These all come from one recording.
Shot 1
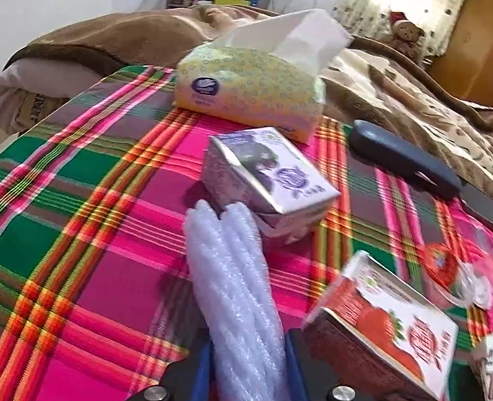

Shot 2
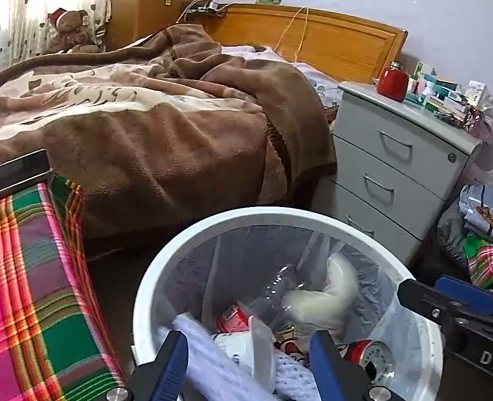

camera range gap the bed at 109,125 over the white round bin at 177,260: 330 mm
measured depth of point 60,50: 1790 mm
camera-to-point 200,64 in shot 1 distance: 246 mm
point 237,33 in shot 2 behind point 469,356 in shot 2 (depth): 1437 mm
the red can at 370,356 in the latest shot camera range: 213 mm
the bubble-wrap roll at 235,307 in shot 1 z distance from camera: 104 mm
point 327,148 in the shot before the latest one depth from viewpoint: 284 mm
